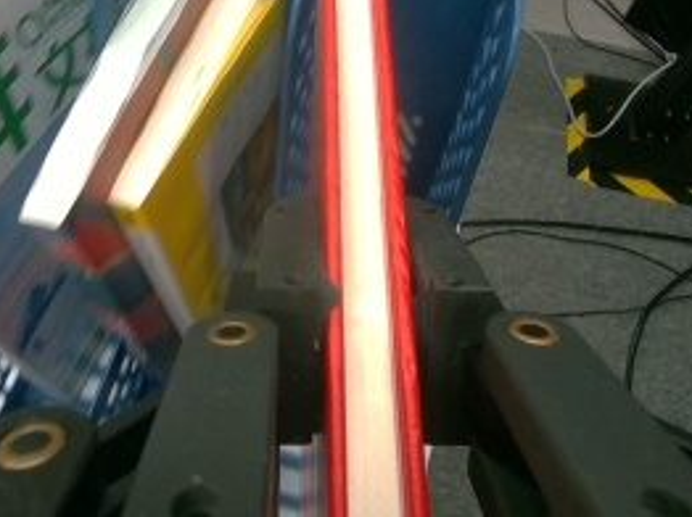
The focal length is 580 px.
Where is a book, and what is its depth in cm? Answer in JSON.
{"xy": [191, 188], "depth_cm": 26.8}
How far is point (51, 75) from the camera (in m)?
0.279
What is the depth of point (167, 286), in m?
0.289
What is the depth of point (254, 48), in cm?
28.5
